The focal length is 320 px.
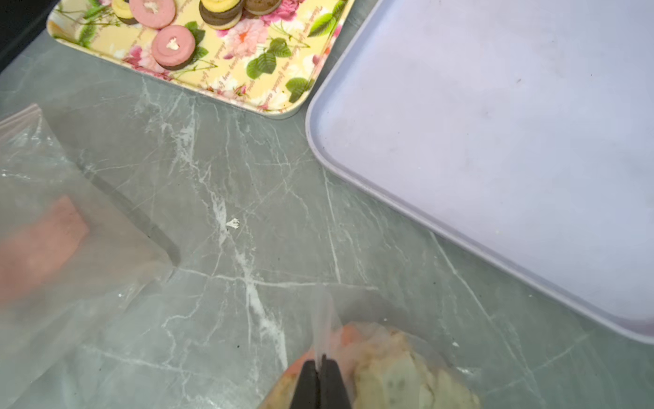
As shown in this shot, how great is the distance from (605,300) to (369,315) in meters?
0.12

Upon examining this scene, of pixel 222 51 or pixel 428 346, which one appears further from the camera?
pixel 222 51

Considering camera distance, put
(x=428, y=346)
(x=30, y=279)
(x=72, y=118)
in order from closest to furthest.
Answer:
(x=428, y=346) → (x=30, y=279) → (x=72, y=118)

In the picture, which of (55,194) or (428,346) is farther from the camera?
(55,194)

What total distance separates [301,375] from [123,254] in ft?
0.49

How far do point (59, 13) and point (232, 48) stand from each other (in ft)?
0.46

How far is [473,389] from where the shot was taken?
0.516 ft

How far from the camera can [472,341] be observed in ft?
0.54

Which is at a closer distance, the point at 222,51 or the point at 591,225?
the point at 591,225

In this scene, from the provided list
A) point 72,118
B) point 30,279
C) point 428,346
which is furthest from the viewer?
point 72,118

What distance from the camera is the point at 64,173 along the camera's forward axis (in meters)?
0.20

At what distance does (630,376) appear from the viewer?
155mm

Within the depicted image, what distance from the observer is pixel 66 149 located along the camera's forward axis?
213 millimetres

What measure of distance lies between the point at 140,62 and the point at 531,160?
0.891 ft

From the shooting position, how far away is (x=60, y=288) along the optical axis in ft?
0.60

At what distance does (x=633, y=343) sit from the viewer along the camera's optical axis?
16.0 cm

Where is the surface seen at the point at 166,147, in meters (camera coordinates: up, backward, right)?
(0.036, -0.208, -0.108)

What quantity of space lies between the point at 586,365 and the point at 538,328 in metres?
0.03

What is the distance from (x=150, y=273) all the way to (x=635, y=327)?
25.2 centimetres

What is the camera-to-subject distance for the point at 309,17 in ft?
0.76

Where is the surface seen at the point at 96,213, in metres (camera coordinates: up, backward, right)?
(-0.005, -0.195, -0.145)

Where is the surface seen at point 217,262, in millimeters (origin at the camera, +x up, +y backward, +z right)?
(-31, -183, -64)

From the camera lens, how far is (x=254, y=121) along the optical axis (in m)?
0.21
